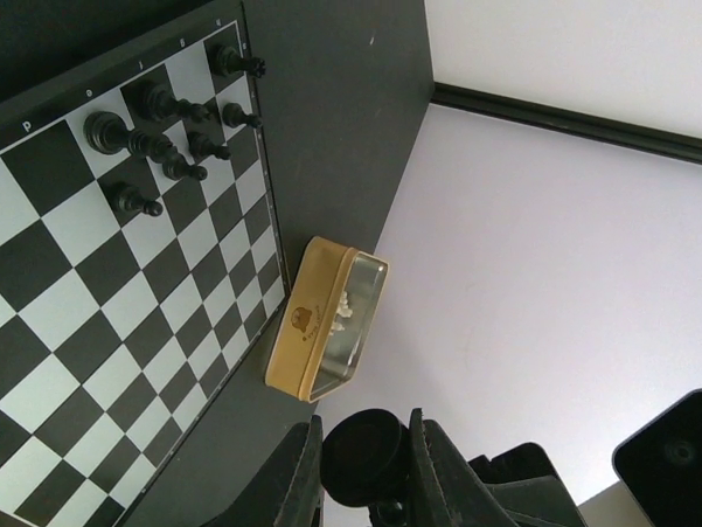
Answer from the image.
For the TCP to reach the black chessman seen at column 108, row 133, what translation is needed in the TCP frame? -> 4.6 in left, 1.7 in up and 5.5 in forward
Robot: what's my move to the black pawn seen at column 203, row 146 in my own frame, on all axes? -> 3.8 in left, 1.1 in up and 8.0 in forward
